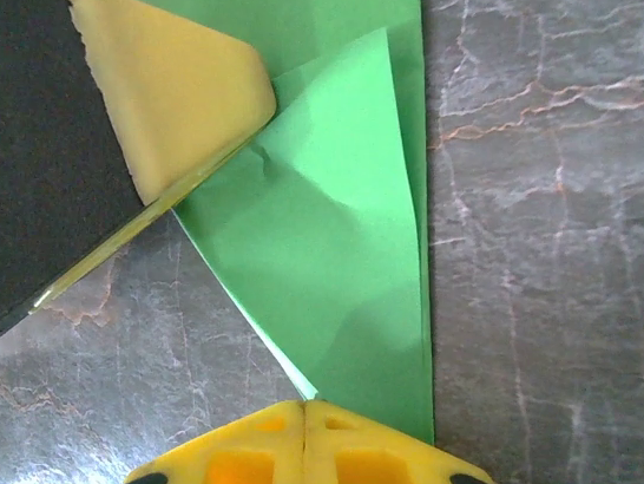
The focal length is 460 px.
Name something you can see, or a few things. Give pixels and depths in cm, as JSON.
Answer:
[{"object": "green sheet", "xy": [339, 242], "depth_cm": 9.3}]

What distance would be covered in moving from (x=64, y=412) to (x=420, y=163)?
146mm

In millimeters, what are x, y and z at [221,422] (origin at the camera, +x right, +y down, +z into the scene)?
(-25, 44, 111)

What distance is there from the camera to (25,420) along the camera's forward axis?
0.558 feet

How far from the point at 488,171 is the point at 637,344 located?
1.31 inches

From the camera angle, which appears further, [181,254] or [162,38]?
[181,254]

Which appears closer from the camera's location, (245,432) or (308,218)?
(245,432)

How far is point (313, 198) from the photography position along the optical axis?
0.096 m

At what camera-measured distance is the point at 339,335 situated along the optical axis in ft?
0.300

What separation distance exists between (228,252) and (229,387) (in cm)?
3.3

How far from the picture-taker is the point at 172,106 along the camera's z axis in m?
0.077

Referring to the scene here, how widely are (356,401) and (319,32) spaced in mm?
76

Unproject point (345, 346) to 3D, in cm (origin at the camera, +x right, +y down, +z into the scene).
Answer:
(0.4, 2.1, 9.1)

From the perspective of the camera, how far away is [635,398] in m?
0.065

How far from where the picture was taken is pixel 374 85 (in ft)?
0.288

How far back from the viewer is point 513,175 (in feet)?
0.249

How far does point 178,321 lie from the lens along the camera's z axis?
121mm

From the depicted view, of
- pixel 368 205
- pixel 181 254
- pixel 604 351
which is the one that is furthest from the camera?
pixel 181 254
